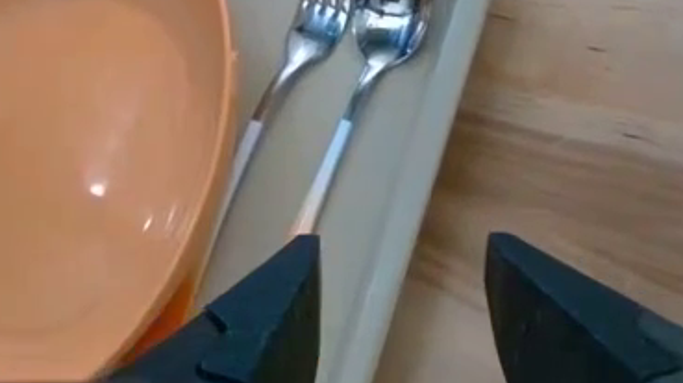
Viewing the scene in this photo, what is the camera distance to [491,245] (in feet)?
0.343

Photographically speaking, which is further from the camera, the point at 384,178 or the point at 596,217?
the point at 384,178

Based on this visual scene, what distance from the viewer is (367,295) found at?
0.639 ft

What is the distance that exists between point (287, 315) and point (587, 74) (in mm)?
161

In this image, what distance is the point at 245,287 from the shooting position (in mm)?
82

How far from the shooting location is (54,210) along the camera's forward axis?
28.3 cm

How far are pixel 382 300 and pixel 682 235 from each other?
9.1 cm

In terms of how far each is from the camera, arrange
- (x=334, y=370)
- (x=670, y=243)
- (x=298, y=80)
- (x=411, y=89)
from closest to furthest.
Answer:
(x=670, y=243) < (x=334, y=370) < (x=411, y=89) < (x=298, y=80)

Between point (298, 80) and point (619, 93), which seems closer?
point (619, 93)

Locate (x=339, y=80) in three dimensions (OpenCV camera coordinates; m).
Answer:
(-0.001, -0.044, 0.238)

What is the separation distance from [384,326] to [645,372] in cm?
13.4

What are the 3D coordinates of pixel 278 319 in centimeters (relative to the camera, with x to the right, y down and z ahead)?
(-0.7, 1.5, 7.2)

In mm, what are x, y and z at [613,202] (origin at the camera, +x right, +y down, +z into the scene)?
(84, 3, 185)

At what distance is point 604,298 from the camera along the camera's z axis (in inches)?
3.11

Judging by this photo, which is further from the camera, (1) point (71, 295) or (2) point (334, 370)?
(1) point (71, 295)

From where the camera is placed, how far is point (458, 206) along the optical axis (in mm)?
206

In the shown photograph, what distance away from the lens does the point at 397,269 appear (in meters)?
0.193

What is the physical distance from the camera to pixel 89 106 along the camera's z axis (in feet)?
0.951

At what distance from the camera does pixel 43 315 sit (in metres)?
0.263

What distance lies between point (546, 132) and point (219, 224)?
13.0 centimetres

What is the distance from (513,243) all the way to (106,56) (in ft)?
0.820

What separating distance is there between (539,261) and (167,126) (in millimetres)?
207

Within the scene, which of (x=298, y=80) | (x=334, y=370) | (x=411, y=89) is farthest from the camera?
(x=298, y=80)
